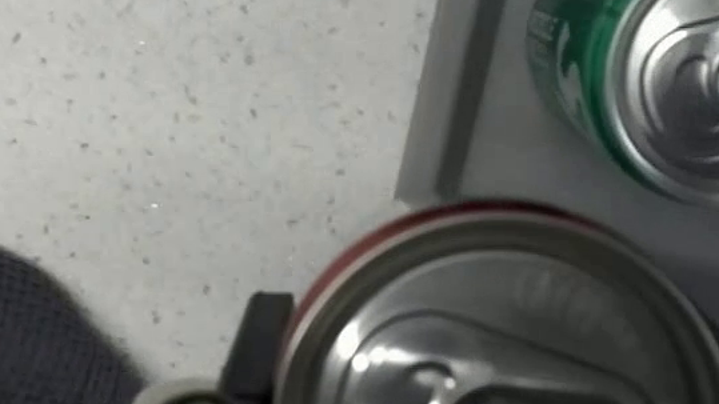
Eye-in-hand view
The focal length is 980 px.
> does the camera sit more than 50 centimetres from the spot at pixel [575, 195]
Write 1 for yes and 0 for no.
0
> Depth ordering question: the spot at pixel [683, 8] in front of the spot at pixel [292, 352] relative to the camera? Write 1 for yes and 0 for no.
0
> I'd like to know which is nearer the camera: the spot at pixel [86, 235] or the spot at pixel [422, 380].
spot at pixel [422, 380]
